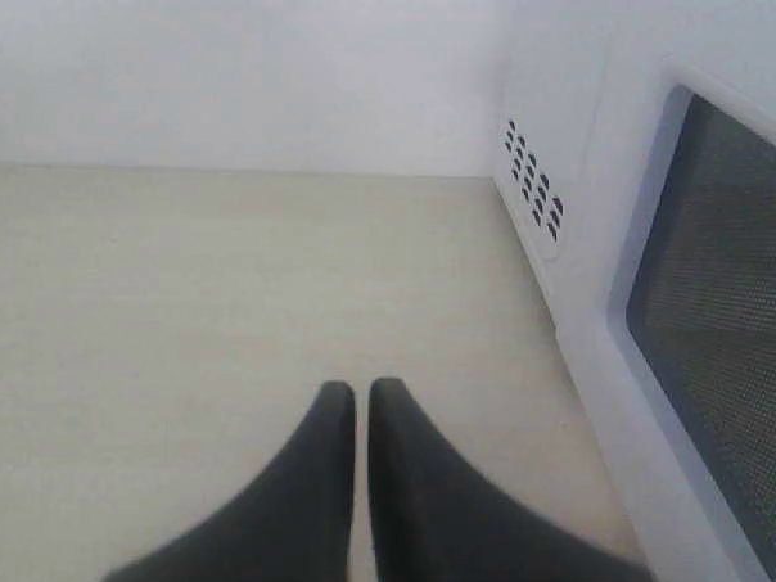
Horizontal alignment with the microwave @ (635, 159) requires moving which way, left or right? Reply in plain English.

In this image, the microwave sits on the gripper's right.

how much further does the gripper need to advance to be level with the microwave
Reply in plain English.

The remaining forward travel before the fingers are even with the microwave is 19.9 cm.

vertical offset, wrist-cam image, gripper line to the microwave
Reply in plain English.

Viewed through the wrist-mounted camera, the microwave is displaced vertically from the gripper's boresight by 2.0 cm up.

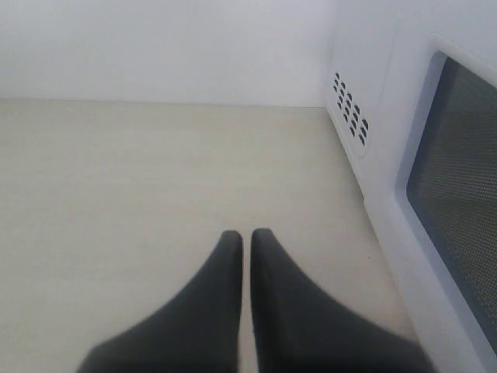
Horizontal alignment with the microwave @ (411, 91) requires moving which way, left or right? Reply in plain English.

In this image, the microwave sits on the gripper's right.

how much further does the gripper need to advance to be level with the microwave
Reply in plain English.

The remaining forward travel before the fingers are even with the microwave is 20.0 cm.

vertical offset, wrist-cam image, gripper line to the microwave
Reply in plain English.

Viewed through the wrist-mounted camera, the microwave is displaced vertically from the gripper's boresight by 2.4 cm up.

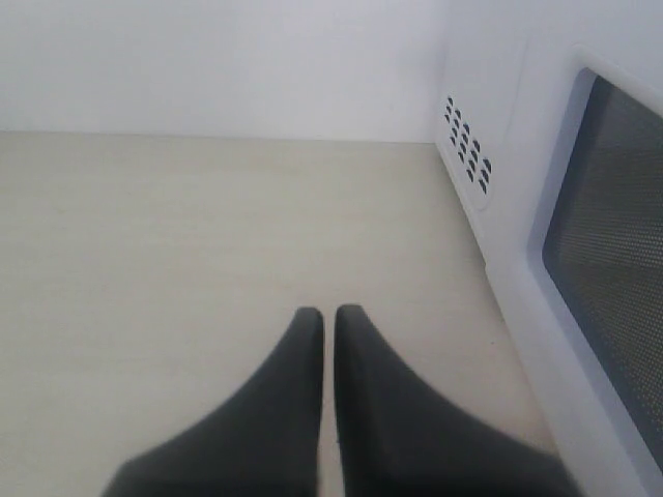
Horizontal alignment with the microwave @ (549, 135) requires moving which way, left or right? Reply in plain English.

In this image, the microwave sits on the gripper's right.

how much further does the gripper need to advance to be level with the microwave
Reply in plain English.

The remaining forward travel before the fingers are even with the microwave is 19.8 cm.

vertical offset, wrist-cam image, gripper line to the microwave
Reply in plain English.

Viewed through the wrist-mounted camera, the microwave is displaced vertically from the gripper's boresight by 1.6 cm up.

